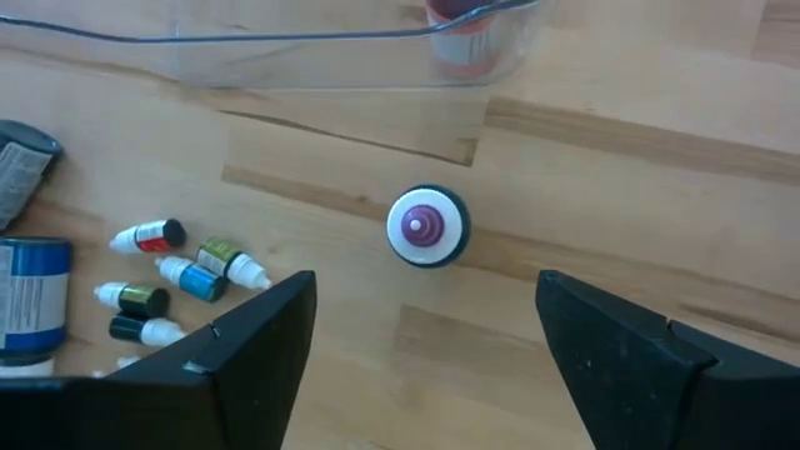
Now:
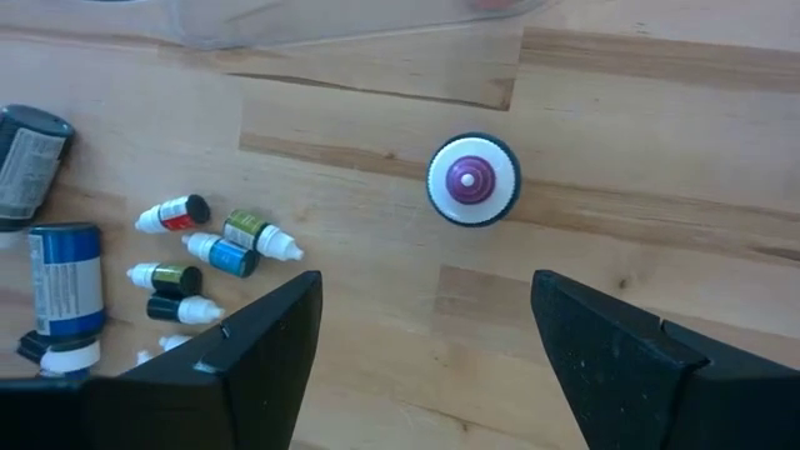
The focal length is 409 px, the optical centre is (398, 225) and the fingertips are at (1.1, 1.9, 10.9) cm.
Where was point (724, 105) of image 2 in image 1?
[659, 179]
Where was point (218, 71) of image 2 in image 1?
[209, 108]
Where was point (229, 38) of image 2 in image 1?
[224, 79]
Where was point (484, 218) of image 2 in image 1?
[433, 260]
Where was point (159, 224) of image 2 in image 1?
[134, 245]
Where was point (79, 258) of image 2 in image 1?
[47, 272]
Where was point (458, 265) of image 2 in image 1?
[417, 306]
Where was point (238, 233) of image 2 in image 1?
[210, 259]
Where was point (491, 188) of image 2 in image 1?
[440, 234]
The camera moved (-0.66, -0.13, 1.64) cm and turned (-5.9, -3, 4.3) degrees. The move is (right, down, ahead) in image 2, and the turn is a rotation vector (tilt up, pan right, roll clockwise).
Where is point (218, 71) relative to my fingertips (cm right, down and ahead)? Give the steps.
In image 1: (209, 108)
Lens distortion: small
With the camera's turn undone = (209, 108) rotated by (5.9, 3, -4.3) degrees = (219, 78)
Shift in y = 78 - 71 = 7 px, too small to triangulate
Depth by eye ≈ 24.8 cm
Right of the camera ≈ -11.1 cm
Down from the camera ≈ -9.4 cm
From the fingertips = (right, down, depth) - fingertips = (-11.1, -9.4, 24.8) - (1.1, 1.9, 10.9) = (-12.2, -11.3, 13.9) cm
Between the fingers? no
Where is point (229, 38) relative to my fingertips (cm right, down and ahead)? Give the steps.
In image 1: (224, 79)
Lens distortion: small
With the camera's turn undone = (224, 79) rotated by (5.9, 3, -4.3) degrees = (230, 47)
Shift in y = 47 - 38 = 9 px, too small to triangulate
Depth by eye ≈ 24.4 cm
Right of the camera ≈ -10.2 cm
Down from the camera ≈ -11.3 cm
From the fingertips = (right, down, depth) - fingertips = (-10.2, -11.3, 24.4) - (1.1, 1.9, 10.9) = (-11.3, -13.2, 13.5) cm
Between the fingers? no
